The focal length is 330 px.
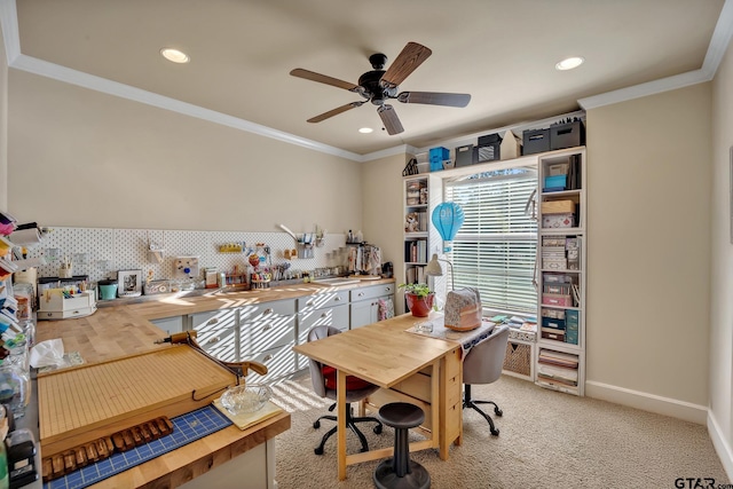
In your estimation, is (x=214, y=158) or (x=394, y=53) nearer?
(x=394, y=53)

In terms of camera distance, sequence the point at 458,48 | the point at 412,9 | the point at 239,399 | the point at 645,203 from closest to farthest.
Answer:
the point at 239,399
the point at 412,9
the point at 458,48
the point at 645,203

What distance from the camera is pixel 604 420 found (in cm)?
252

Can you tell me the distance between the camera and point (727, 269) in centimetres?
204

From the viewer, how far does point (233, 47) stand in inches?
83.8

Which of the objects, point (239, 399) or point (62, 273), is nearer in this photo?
point (239, 399)

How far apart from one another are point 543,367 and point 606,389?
489 mm

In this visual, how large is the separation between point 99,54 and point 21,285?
157 cm

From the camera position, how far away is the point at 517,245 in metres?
3.71

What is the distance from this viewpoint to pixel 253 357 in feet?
9.61

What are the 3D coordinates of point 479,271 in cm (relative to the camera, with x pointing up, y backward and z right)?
(-34, -402, 138)

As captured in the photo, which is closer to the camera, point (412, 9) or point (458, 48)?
point (412, 9)

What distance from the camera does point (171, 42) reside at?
2.08 metres

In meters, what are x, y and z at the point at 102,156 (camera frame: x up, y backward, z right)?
(0.70, -2.60, -2.09)

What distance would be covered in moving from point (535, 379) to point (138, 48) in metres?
4.17

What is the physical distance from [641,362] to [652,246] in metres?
0.95

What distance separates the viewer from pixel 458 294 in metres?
2.35

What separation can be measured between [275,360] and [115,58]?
266 cm

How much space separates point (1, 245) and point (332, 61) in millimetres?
2023

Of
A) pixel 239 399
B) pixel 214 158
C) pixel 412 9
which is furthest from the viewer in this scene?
pixel 214 158

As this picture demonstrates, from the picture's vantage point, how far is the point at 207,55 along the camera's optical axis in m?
2.21

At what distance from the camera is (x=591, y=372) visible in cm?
290

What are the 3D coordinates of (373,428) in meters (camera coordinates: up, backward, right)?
(-1.35, -2.40, 0.05)
